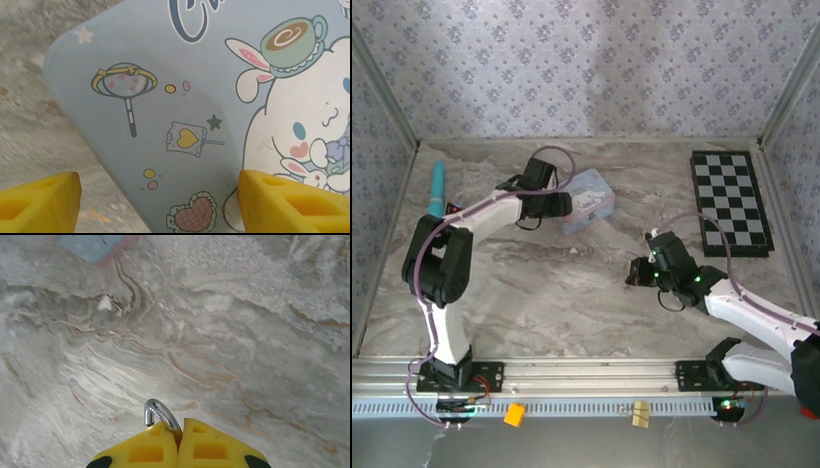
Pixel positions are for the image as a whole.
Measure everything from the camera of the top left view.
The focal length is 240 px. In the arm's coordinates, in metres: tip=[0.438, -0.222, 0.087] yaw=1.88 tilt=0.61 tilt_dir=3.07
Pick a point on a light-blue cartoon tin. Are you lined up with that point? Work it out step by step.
Light-blue cartoon tin: at (213, 93)
Going straight down, the gripper lands at: (157, 184)
Error right in the picture ~ 0.022 m
Error up in the picture ~ 0.035 m
Picture right, in the arm's axes = (cos(yaw), sin(yaw)) = (cos(1.88), sin(1.88)) = (-0.304, 0.953)
Picture up, in the arm's axes = (-sin(yaw), cos(yaw)) = (-0.953, -0.304)
Move = error right * picture right + error up * picture up = 0.022 * (-0.304, 0.953) + 0.035 * (-0.953, -0.304) = (-0.040, 0.010) m
New position = tip + move = (0.438, -0.222) + (-0.040, 0.010) = (0.398, -0.212) m
Length of the move = sqrt((-0.040)**2 + 0.010**2) = 0.041 m
Lined up (within 0.02 m)? 0.041 >= 0.02, so no
